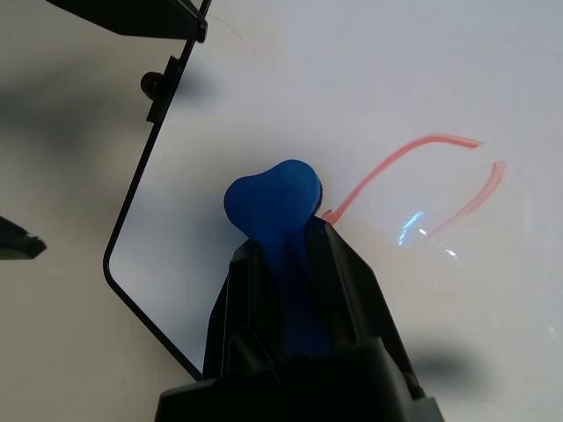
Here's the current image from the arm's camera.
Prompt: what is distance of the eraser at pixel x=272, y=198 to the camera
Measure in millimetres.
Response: About 125 millimetres.

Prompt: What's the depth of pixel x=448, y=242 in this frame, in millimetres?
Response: About 127 millimetres.

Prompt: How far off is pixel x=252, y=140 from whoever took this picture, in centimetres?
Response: About 14.9 centimetres.

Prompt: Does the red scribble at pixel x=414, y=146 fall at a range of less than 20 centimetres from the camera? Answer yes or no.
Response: Yes.

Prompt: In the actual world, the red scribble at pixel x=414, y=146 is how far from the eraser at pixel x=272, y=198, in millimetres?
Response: About 58 millimetres.

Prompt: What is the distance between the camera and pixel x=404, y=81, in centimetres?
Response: About 13.3 centimetres.

